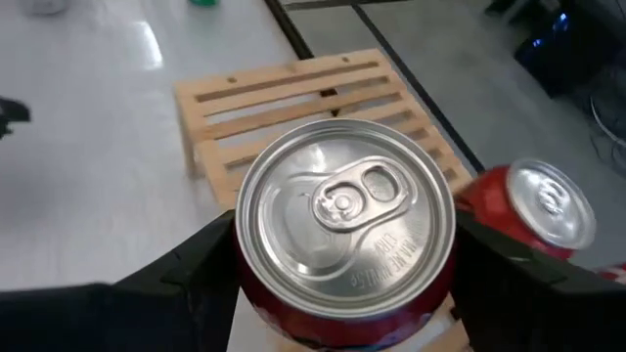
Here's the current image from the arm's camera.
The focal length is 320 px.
**Question:** Estimate the camera's range to the red can near column 344, row 230. If something is missing from the image, reply "None".
**Answer:** Roughly 0.082 metres

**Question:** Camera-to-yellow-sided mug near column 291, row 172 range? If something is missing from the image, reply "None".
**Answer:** None

**Question:** What's the as-the-crow-flies distance from pixel column 410, row 113 to pixel column 605, row 182?
**Answer:** Roughly 2.412 metres

**Question:** For pixel column 96, row 272 and pixel column 474, row 55, which is farther from the camera?
**Answer:** Pixel column 474, row 55

